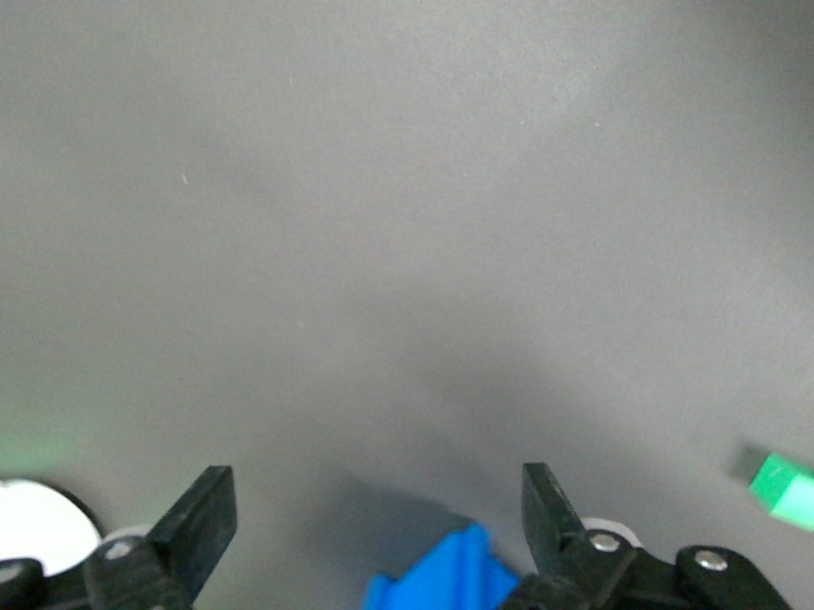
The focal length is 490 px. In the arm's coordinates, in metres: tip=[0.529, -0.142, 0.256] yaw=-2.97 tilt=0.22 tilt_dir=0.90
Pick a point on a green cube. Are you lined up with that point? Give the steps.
Green cube: pixel (781, 486)
Going straight down, the gripper lands at: (449, 312)
Gap right in the image ≈ 0.261 m
Gap up in the image ≈ -0.128 m
Image right, in the arm's axes = (cos(yaw), sin(yaw)) = (cos(-2.97), sin(-2.97)) = (-0.985, -0.171)
Image up, in the arm's axes = (-sin(yaw), cos(yaw)) = (0.171, -0.985)
Move = gap right × image right + gap up × image up = 0.261 × (-0.985, -0.171) + (-0.128) × (0.171, -0.985) = (-0.279, 0.081) m
Target = tip + move = (0.529, -0.142) + (-0.279, 0.081) = (0.250, -0.061) m
Length of the move = √((-0.279)² + 0.081²) = 0.291 m
Lined up (within 0.02 m)? 0.291 ≥ 0.02, so no
